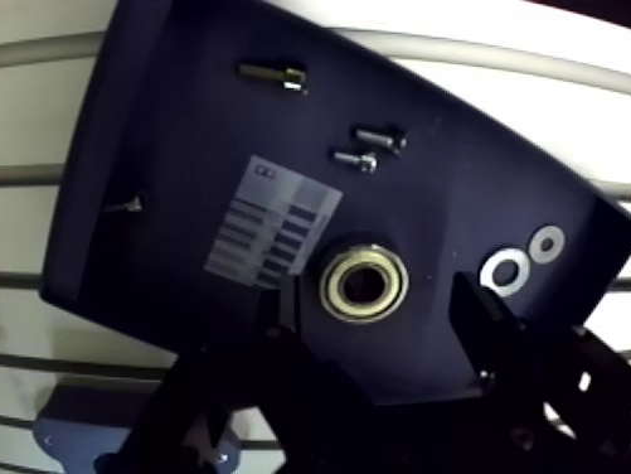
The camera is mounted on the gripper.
Can you see whether the bearing seen at [364, 286] or the brass standoff seen at [271, 76] is farther from the camera?
The bearing, I'd say.
Between the surface at [406, 356] and the surface at [506, 140], which is nearer the lens?
Going with the surface at [506, 140].
Distance of the dark blue tray seen at [179, 153] from the lens?
Close to 16.6 centimetres.
